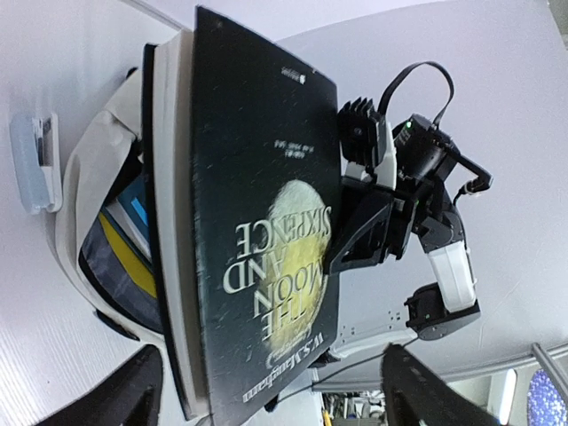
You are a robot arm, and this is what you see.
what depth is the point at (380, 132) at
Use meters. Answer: ~0.222 meters
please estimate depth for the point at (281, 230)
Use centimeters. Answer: ~16.3 centimeters
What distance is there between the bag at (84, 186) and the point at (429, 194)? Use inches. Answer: ~14.7 inches
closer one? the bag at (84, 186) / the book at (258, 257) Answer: The book
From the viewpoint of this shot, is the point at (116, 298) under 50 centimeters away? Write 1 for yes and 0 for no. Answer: 1
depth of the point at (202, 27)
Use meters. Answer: ~0.107 meters
